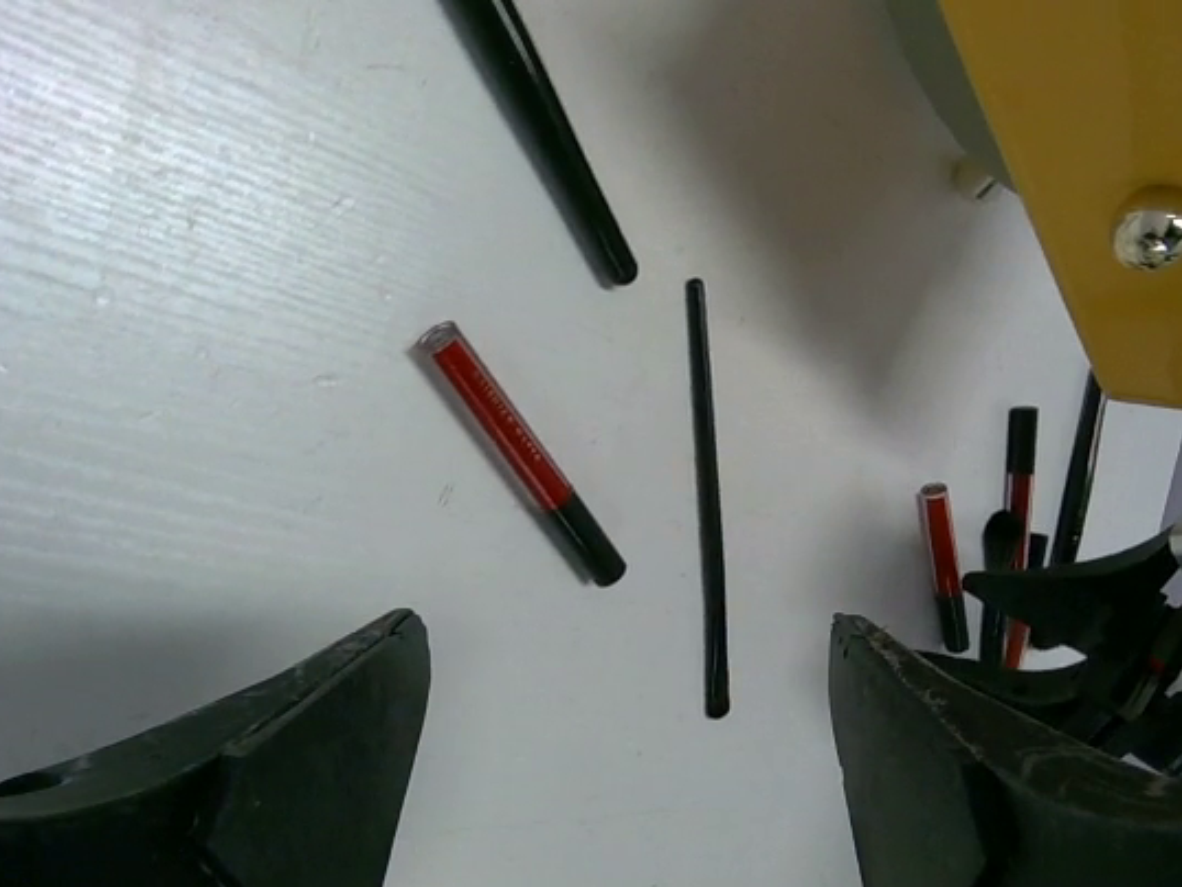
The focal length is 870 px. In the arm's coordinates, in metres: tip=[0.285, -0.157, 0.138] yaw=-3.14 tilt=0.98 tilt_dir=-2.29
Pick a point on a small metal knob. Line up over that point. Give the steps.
Small metal knob: at (1152, 236)
Going straight down, the gripper lands at: (322, 530)
Offset right in the picture ≈ 0.180 m
Offset up in the picture ≈ 0.080 m
Picture right, in the arm's axes = (cos(yaw), sin(yaw)) = (cos(-3.14), sin(-3.14)) = (-1.000, -0.002)
Picture up, in the arm's axes = (-sin(yaw), cos(yaw)) = (0.002, -1.000)
Move = offset right × picture right + offset up × picture up = 0.180 × (-1.000, -0.002) + 0.080 × (0.002, -1.000) = (-0.180, -0.080) m
Goal = tip + move = (0.285, -0.157) + (-0.180, -0.080) = (0.105, -0.237) m
Distance to move = √((-0.180)² + (-0.080)²) = 0.197 m
Lined up before moving (within 0.02 m)? 0.197 ≥ 0.02, so no
